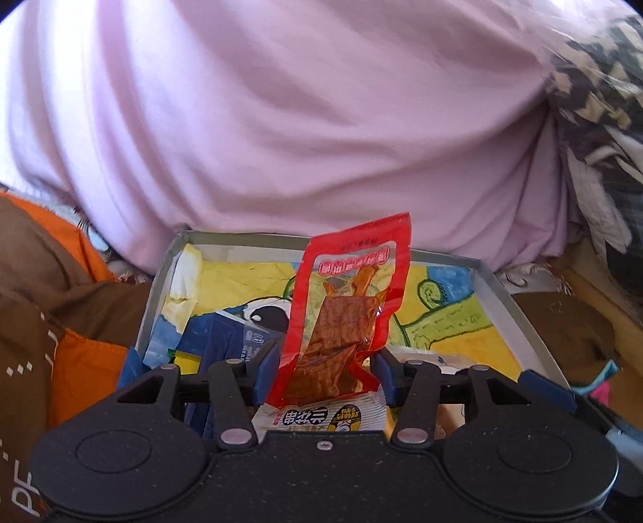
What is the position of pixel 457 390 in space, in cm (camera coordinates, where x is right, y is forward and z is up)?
(4.8, 9.6, -4.1)

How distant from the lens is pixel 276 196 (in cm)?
26.3

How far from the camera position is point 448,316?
0.304 meters

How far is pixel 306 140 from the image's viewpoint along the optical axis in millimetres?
254

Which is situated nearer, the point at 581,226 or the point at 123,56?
the point at 123,56

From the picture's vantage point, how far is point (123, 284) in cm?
21.9

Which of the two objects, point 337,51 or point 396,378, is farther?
point 337,51

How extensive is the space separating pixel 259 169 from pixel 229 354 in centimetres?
15.8

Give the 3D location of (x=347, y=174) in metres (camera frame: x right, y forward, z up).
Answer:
(0.021, 0.273, 0.097)

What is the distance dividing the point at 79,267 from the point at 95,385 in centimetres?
9.8

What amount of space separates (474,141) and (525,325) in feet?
0.700

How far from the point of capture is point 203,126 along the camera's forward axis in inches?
8.71

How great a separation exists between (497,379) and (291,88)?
267mm

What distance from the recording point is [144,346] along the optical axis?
167 mm

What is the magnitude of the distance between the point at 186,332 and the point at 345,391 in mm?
136

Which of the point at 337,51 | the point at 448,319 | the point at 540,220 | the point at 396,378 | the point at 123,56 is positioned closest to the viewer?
the point at 396,378

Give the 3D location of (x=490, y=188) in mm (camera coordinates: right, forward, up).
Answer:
(218, 344, 117)

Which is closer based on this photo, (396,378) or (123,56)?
(396,378)

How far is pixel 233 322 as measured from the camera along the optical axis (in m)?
0.233

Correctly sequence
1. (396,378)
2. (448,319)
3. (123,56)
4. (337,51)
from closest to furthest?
1. (396,378)
2. (123,56)
3. (337,51)
4. (448,319)

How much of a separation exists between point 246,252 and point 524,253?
37.4cm

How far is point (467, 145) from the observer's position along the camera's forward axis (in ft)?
0.950

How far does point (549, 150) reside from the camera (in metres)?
0.340
